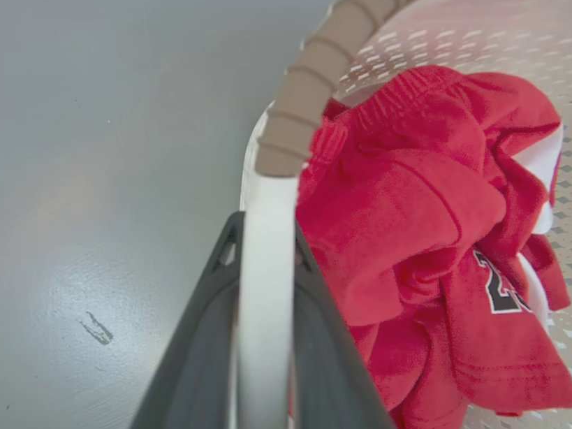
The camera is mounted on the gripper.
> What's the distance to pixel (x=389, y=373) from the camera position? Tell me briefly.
153 mm.
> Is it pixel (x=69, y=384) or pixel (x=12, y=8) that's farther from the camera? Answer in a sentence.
The farther one is pixel (x=69, y=384).
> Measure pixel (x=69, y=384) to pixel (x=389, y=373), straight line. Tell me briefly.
Looks like 194 mm.
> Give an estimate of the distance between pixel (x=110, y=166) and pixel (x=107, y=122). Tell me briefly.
Around 25 mm.
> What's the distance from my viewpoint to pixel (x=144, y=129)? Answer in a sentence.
I'd estimate 187 mm.
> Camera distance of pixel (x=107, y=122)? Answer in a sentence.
It's roughly 179 mm from the lens.
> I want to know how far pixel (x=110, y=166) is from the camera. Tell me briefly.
Somewhere near 186 mm.
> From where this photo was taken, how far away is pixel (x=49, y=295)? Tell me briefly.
191 mm, roughly.
